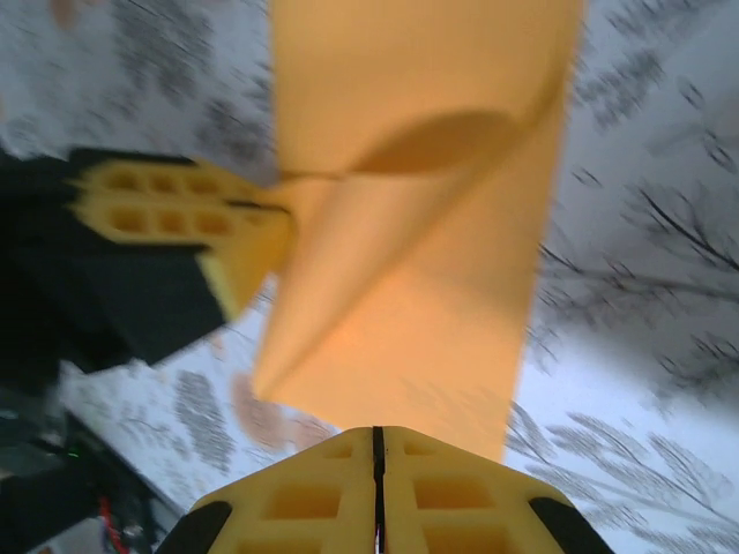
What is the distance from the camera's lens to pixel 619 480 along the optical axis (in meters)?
0.112

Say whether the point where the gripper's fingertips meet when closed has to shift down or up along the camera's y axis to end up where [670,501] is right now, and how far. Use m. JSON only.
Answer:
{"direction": "down", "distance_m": 0.018}

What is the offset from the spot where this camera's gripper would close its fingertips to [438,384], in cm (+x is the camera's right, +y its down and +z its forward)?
(1.9, -0.2, 4.9)

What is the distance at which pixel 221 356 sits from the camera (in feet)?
0.735

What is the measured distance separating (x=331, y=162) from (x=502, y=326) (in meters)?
0.074

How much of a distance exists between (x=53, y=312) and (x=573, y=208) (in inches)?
5.73

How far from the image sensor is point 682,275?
9.4 cm

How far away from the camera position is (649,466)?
0.352 ft

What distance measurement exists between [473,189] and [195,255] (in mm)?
79

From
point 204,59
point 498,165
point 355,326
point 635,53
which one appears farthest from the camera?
point 204,59

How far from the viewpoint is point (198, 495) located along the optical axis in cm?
28.4

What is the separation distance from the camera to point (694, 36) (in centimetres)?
8.4

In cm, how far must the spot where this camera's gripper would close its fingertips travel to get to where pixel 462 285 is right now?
5.4

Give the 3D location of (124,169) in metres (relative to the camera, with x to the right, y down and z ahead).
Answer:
(-0.079, -0.034, 0.142)

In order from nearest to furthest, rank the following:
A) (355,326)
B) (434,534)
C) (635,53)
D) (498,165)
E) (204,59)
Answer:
1. (434,534)
2. (635,53)
3. (498,165)
4. (355,326)
5. (204,59)

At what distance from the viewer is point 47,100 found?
0.949ft

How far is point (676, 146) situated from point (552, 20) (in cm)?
3.8

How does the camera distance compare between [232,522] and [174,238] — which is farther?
[174,238]

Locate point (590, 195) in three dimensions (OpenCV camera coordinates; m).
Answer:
(0.049, -0.018, 0.102)

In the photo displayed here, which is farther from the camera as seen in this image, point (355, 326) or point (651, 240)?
point (355, 326)

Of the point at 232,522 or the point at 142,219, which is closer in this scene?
the point at 232,522

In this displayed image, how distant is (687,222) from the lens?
0.092 meters

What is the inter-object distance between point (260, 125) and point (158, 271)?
2.77 inches

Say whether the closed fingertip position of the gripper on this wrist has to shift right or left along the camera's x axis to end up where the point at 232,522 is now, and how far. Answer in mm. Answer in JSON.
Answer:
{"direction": "left", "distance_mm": 19}

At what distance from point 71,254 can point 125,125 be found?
14.6cm

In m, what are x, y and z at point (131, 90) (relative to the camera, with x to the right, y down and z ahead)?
(-0.119, -0.092, 0.220)

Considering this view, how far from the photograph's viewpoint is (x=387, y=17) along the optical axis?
0.123 m
